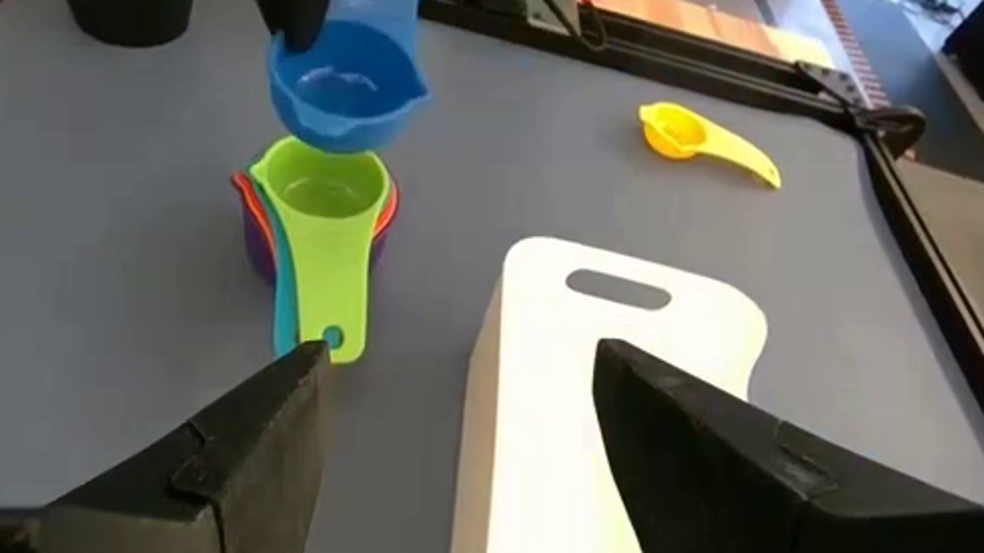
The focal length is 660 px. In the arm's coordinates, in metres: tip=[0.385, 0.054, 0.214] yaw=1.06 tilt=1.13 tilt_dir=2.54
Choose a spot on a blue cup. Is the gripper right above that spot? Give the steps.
Blue cup: pixel (345, 77)
Spot straight below the gripper: below the picture
Offset right in the picture ≈ -0.027 m
Offset up in the picture ≈ 0.198 m
Picture right, in the arm's axes = (cos(yaw), sin(yaw)) = (cos(1.06), sin(1.06)) = (0.489, 0.872)
Picture up, in the arm's axes = (-sin(yaw), cos(yaw)) = (-0.872, 0.489)
Move = offset right · picture right + offset up · picture up = -0.027 · (0.489, 0.872) + 0.198 · (-0.872, 0.489) = (-0.186, 0.073) m
Target = tip + move = (0.385, 0.054) + (-0.186, 0.073) = (0.199, 0.127) m
Distance to move = √((-0.186)² + 0.073²) = 0.200 m
Lined up (within 0.02 m)? 0.200 ≥ 0.02, so no
